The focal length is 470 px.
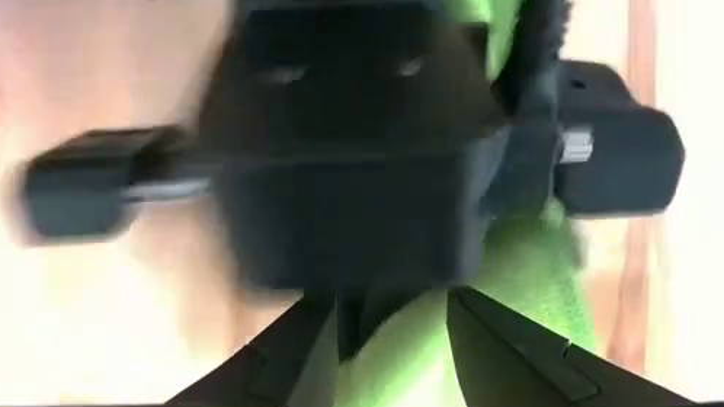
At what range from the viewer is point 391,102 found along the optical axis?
81 mm

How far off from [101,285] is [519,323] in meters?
0.16

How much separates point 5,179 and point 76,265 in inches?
1.62

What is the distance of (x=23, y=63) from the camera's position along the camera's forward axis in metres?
0.18

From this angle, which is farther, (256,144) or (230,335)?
(230,335)

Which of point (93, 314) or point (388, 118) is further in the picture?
point (93, 314)

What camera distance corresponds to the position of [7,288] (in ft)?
0.59

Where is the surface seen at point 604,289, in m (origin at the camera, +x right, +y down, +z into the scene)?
(0.100, 0.036, 0.193)

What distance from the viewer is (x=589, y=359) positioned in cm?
6.7

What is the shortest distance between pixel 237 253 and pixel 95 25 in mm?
142

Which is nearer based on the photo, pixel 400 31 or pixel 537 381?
pixel 537 381

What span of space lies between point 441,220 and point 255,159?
0.03 meters

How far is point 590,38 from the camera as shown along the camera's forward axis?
0.19 m

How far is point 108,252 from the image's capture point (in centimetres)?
18.1

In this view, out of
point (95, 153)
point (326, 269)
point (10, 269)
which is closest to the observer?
point (326, 269)

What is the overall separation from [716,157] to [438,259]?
0.17 m

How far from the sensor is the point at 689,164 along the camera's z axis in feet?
0.63

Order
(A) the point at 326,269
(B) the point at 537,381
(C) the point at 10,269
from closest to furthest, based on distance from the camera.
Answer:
(B) the point at 537,381, (A) the point at 326,269, (C) the point at 10,269

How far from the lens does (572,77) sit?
15.2 centimetres

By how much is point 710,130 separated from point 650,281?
0.07 metres

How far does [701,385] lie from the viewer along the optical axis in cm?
19.7

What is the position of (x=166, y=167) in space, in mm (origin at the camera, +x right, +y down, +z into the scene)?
(-55, -10, 133)

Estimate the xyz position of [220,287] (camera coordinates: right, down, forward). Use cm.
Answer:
(-5.6, 3.3, 18.4)
